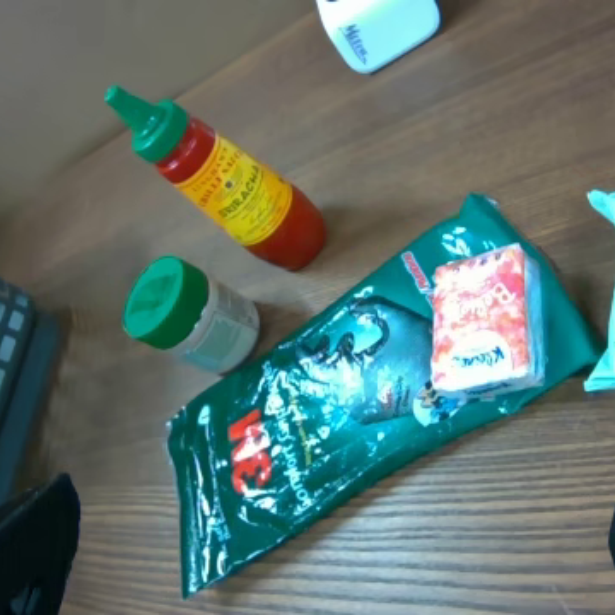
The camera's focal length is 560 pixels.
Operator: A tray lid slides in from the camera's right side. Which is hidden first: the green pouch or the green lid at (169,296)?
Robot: The green pouch.
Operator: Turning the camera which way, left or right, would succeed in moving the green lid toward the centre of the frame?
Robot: Left.
